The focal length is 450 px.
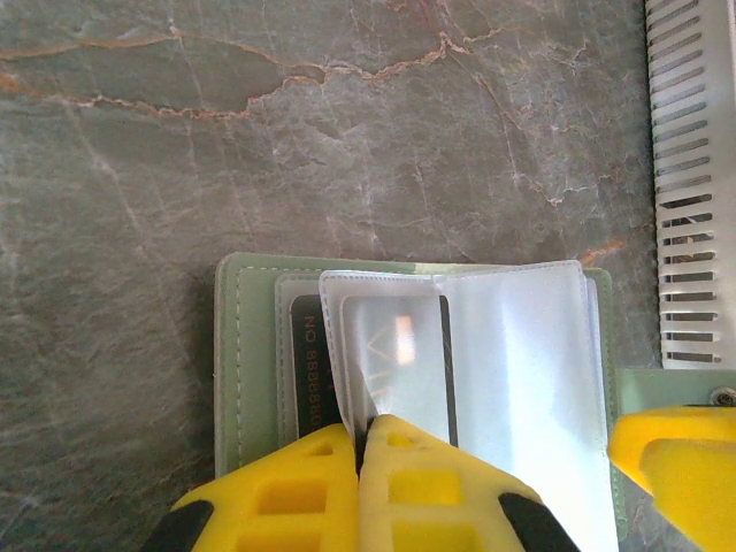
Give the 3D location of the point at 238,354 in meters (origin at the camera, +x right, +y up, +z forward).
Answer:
(-0.025, -0.016, 0.092)

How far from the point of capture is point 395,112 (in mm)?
131

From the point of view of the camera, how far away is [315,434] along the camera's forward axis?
0.275ft

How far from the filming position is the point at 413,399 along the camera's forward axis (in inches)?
4.34

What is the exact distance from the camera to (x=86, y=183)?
0.082 meters

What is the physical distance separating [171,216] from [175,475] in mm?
50

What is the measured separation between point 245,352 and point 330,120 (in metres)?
0.063

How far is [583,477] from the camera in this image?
15.8 cm

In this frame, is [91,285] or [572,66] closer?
[91,285]

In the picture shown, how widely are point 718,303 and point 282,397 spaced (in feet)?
0.702

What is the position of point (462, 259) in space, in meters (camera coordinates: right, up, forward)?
(0.032, 0.006, 0.143)

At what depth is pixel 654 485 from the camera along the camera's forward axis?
116 mm

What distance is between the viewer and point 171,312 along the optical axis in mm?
89

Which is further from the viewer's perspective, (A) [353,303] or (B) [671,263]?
(B) [671,263]

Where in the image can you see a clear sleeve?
(380,345)

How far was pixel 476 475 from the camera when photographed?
0.221 feet

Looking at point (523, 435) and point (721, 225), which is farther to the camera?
point (721, 225)

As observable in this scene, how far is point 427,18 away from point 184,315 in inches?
4.68
